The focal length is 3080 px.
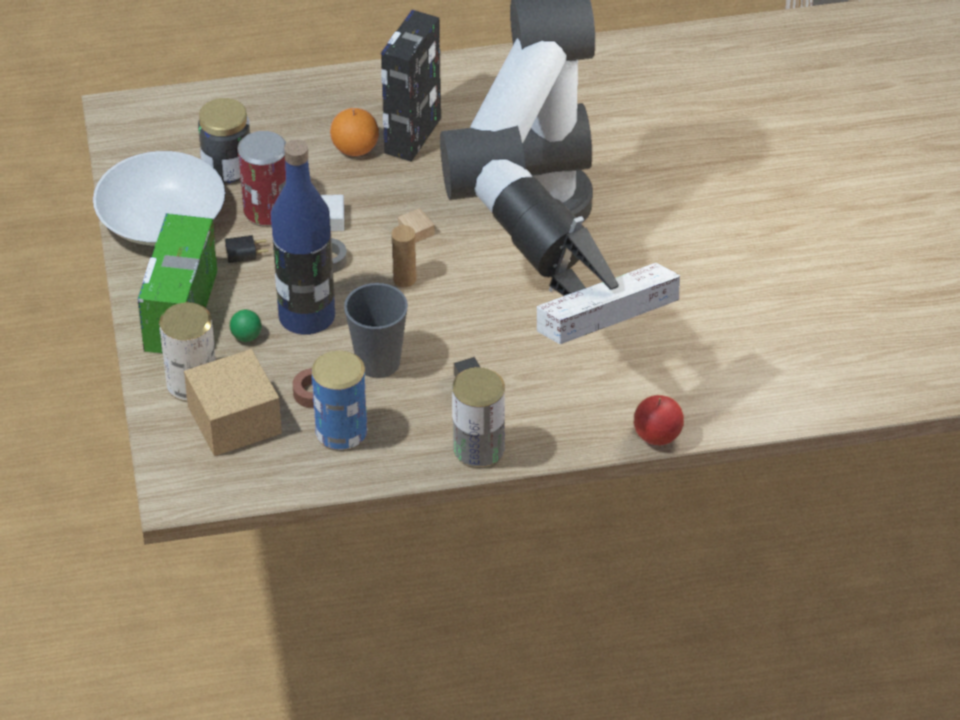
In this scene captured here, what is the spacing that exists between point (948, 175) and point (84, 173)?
1656 mm

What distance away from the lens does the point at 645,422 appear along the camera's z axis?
3.885 m

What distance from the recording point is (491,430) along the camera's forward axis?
384.8 centimetres

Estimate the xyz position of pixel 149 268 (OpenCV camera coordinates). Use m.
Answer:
(-0.429, -0.119, 4.002)

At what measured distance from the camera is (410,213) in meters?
4.188

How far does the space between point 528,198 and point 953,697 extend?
1.123 metres

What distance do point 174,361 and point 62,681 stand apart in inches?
30.87

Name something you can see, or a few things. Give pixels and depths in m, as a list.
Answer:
- jar (223,136): 4.192 m

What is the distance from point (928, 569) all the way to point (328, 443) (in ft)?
3.811

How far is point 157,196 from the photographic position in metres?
4.234

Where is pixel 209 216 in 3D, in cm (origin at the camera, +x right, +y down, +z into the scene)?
(-36.7, -19.5, 418.1)

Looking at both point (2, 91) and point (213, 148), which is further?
point (2, 91)

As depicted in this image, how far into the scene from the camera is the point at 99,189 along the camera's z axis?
4.191 meters

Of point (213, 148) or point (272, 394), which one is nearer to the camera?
point (272, 394)

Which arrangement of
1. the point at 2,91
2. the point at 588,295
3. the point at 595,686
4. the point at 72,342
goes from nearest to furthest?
1. the point at 588,295
2. the point at 595,686
3. the point at 72,342
4. the point at 2,91

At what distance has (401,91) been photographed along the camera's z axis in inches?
165.20

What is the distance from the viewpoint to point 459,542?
469.1 cm

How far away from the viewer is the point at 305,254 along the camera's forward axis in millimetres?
3950
